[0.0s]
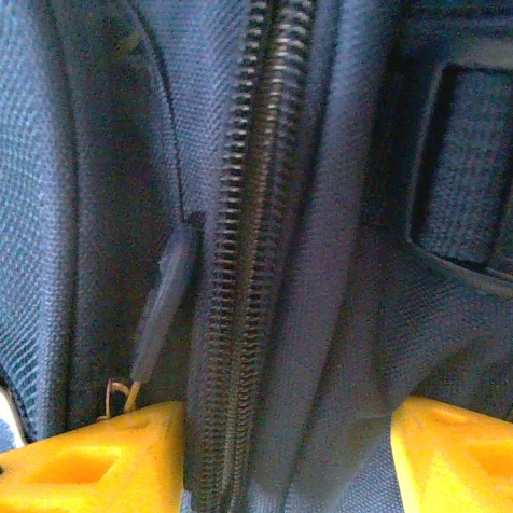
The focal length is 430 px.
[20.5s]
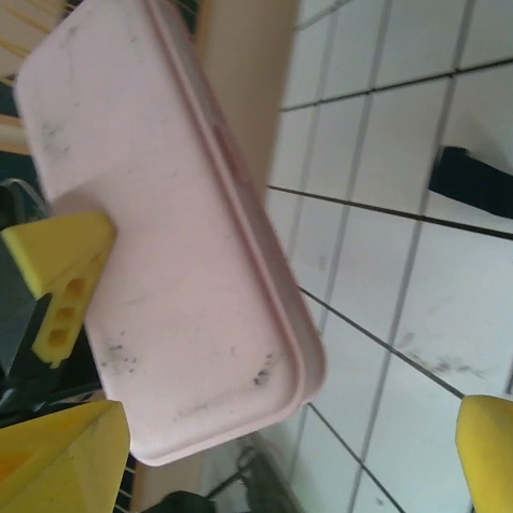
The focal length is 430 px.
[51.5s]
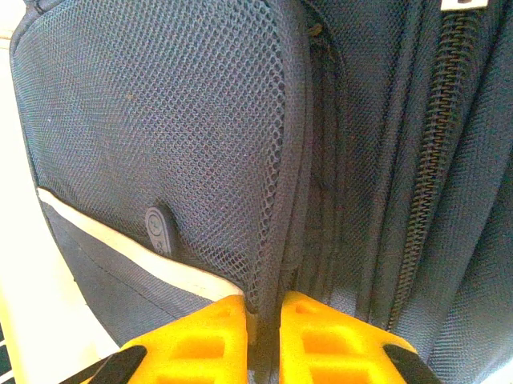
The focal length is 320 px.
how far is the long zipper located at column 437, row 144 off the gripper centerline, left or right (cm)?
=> 4.2 centimetres right
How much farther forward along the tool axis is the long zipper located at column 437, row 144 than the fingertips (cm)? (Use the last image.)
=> 0.6 centimetres
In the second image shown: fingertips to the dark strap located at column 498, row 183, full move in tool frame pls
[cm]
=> 12.1 centimetres right, 0.5 centimetres up, 17.0 centimetres forward
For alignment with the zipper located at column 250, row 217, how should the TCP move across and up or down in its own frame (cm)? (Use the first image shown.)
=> 0.7 centimetres left, 4.8 centimetres up
